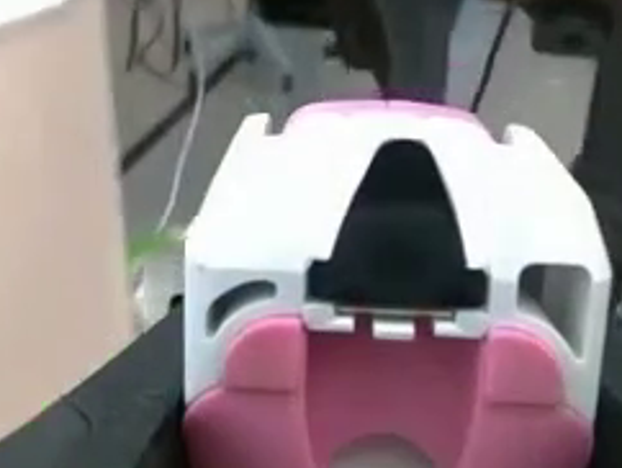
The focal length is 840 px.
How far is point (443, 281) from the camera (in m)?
0.073
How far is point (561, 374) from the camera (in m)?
0.072
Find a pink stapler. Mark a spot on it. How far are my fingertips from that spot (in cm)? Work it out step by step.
Where the fingertips would meet: pixel (372, 339), depth ~ 11.0 cm
Pink stapler: pixel (399, 258), depth ~ 7.3 cm
Forward = object depth - fingertip depth = 7.3 - 11.0 = -3.7 cm
Right of the fingertips ~ -0.1 cm
Down from the fingertips ~ -1.3 cm
Total distance = sqrt(forward**2 + right**2 + down**2) = sqrt((-3.7)**2 + (-0.1)**2 + (-1.3)**2) = 3.9 cm
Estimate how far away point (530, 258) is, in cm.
7.2
